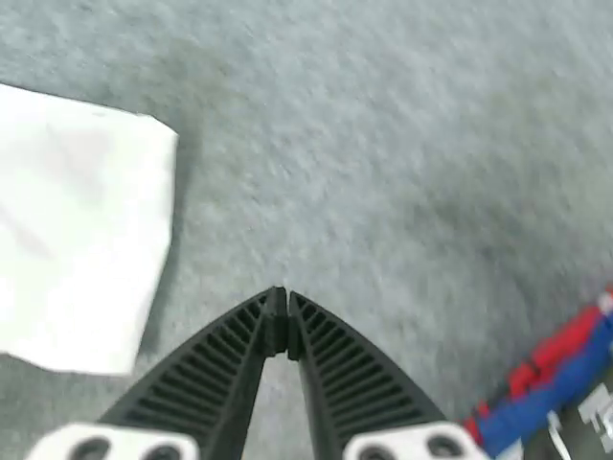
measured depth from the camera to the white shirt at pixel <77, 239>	25cm.
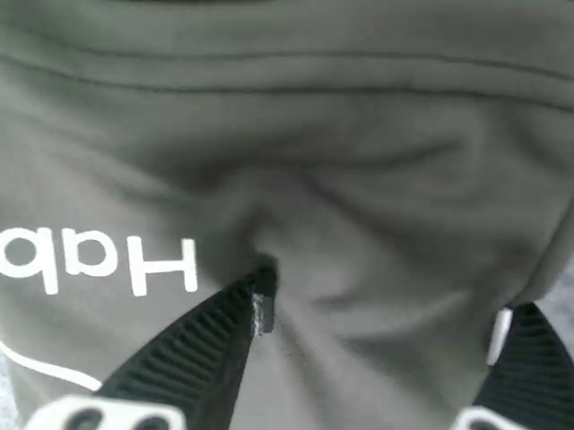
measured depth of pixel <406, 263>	12cm.
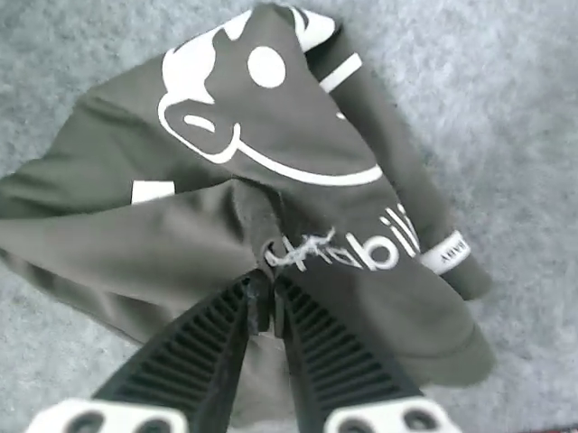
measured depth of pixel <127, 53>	16cm.
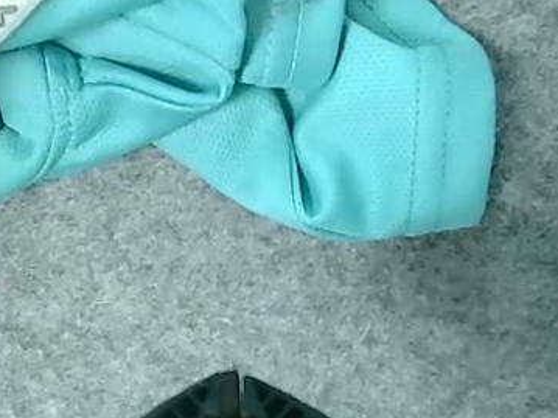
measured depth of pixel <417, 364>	18cm.
